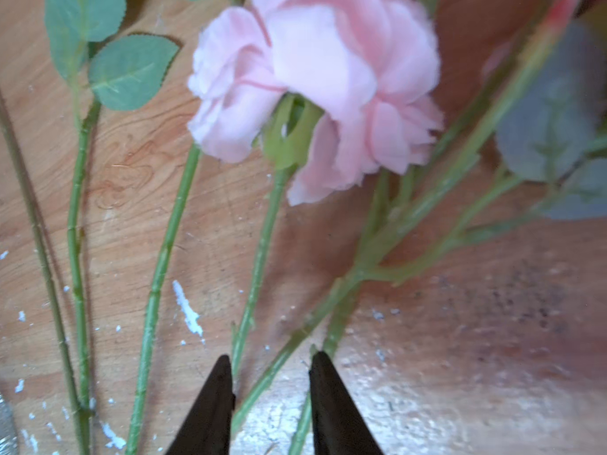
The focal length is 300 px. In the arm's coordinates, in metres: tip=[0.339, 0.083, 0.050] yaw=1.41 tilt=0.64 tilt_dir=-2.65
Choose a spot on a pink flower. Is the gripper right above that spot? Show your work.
Pink flower: pixel (331, 39)
Spot straight below the gripper: (303, 327)
Gap right in the image: about 0.024 m
Gap up in the image: about 0.085 m
Image right, in the arm's axes = (cos(yaw), sin(yaw)) = (cos(1.41), sin(1.41)) = (0.160, 0.987)
Image up, in the arm's axes = (-sin(yaw), cos(yaw)) = (-0.987, 0.160)
Move = gap right * image right + gap up * image up = 0.024 * (0.160, 0.987) + 0.085 * (-0.987, 0.160) = (-0.080, 0.037) m
Goal = tip + move = (0.339, 0.083) + (-0.080, 0.037) = (0.259, 0.120) m
Length of the move = sqrt((-0.080)^2 + 0.037^2) = 0.088 m
Lined up (within 0.02 m)? 0.088 >= 0.02, so no
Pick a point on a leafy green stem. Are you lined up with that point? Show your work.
Leafy green stem: pixel (5, 122)
Spot straight below the gripper: (303, 327)
Gap right in the image: about -0.214 m
Gap up in the image: about 0.103 m
Image right, in the arm's axes = (cos(yaw), sin(yaw)) = (cos(1.41), sin(1.41)) = (0.160, 0.987)
Image up, in the arm's axes = (-sin(yaw), cos(yaw)) = (-0.987, 0.160)
Move = gap right * image right + gap up * image up = -0.214 * (0.160, 0.987) + 0.103 * (-0.987, 0.160) = (-0.136, -0.195) m
Goal = tip + move = (0.339, 0.083) + (-0.136, -0.195) = (0.203, -0.112) m
Length of the move = sqrt((-0.136)^2 + (-0.195)^2) = 0.238 m
Lined up (within 0.02 m)? 0.238 >= 0.02, so no
